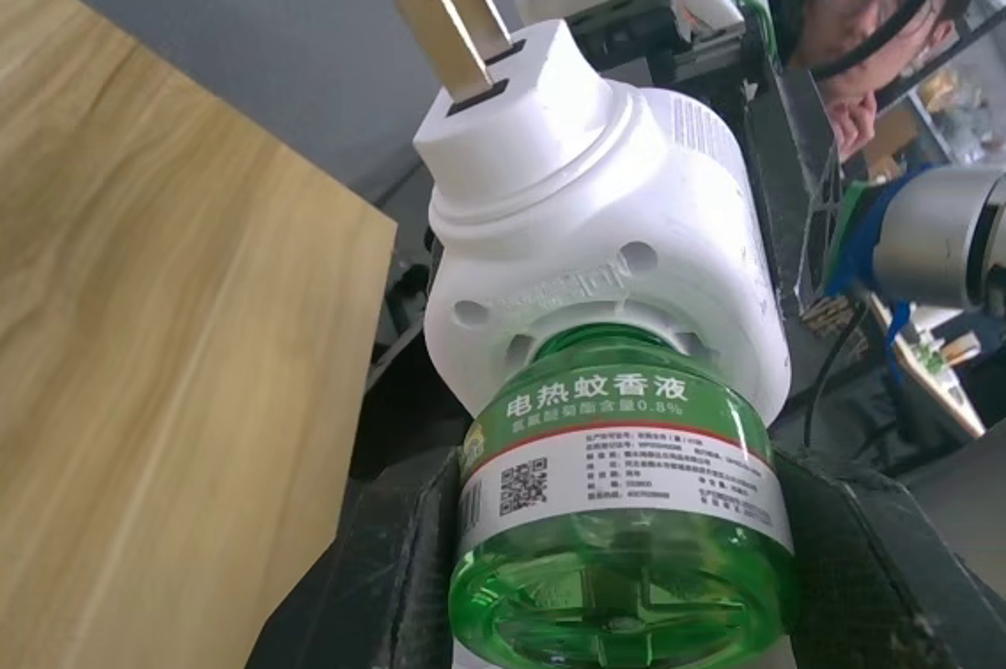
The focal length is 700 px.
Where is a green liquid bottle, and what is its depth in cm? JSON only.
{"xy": [624, 522], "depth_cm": 7.1}
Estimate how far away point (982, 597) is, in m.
0.062
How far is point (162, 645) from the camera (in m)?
0.301
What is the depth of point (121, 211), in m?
0.385
